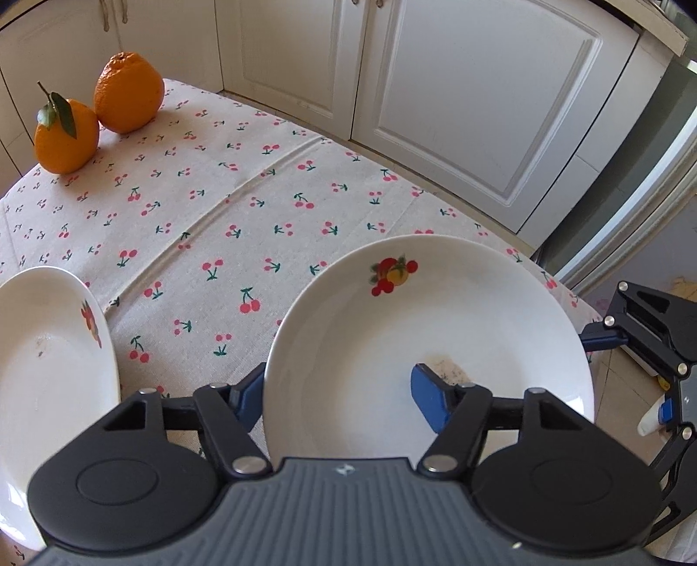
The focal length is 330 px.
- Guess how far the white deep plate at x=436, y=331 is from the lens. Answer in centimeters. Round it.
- 18 cm
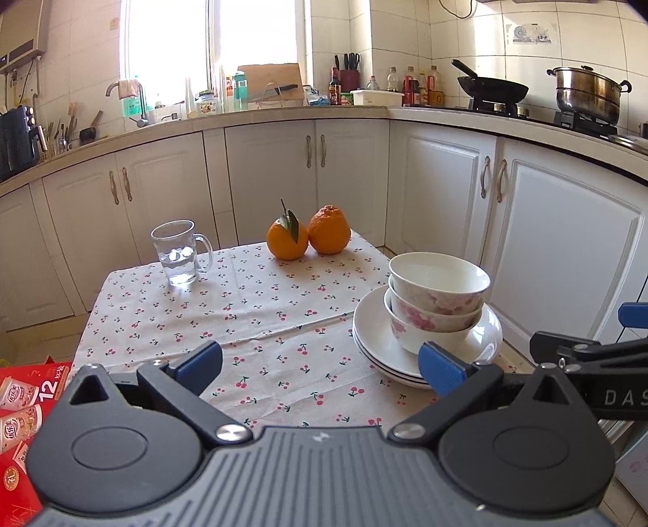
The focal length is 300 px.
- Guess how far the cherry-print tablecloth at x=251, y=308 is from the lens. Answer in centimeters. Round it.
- 44 cm
